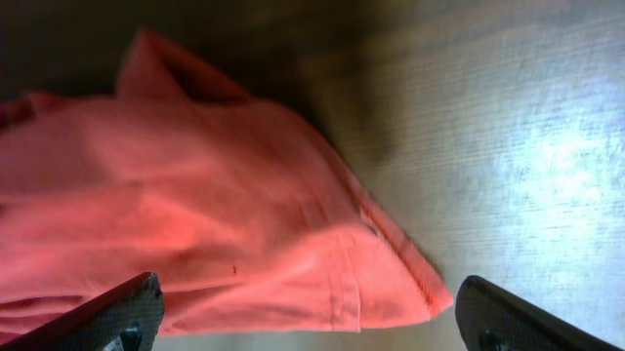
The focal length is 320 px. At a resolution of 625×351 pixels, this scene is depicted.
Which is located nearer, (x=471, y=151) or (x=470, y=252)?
(x=471, y=151)

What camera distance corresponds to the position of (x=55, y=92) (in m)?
0.135

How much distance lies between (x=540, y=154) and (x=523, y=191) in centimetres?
1.6

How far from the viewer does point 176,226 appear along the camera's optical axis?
0.144 metres

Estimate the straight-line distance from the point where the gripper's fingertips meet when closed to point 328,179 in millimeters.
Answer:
45

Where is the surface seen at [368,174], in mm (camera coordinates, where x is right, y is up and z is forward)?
(24, 0, 128)

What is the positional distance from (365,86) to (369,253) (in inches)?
2.97

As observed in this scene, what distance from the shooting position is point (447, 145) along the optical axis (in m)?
0.114

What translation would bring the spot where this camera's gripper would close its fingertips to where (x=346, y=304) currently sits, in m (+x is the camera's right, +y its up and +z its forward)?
(0.019, -0.033, 0.070)

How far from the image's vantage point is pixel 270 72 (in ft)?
0.366

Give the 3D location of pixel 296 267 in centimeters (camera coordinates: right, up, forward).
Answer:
(-0.6, -4.4, 14.9)

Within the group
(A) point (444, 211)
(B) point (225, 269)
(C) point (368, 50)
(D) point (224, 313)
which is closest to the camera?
(C) point (368, 50)

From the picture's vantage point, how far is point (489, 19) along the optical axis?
0.090 m

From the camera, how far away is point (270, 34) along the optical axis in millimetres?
104

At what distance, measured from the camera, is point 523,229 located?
12.9cm

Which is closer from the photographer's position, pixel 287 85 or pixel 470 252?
pixel 287 85

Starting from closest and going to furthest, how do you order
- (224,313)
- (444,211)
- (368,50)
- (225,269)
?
1. (368,50)
2. (444,211)
3. (225,269)
4. (224,313)

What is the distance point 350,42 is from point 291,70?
22 millimetres

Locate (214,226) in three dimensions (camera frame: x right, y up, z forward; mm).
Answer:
(-42, -23, 140)

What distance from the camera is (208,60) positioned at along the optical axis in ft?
0.374

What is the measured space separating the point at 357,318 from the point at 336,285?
0.027 m

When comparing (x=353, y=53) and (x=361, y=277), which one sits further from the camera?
(x=361, y=277)

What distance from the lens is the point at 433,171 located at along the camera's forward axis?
12.1 centimetres

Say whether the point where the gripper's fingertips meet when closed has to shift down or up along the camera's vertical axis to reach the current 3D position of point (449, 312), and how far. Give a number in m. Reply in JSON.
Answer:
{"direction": "down", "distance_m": 0.038}

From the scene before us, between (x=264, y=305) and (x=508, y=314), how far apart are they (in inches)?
5.27

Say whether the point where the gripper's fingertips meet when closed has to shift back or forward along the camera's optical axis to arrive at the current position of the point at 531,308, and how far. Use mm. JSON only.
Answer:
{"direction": "back", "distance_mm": 24}

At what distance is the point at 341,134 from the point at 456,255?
0.261 feet
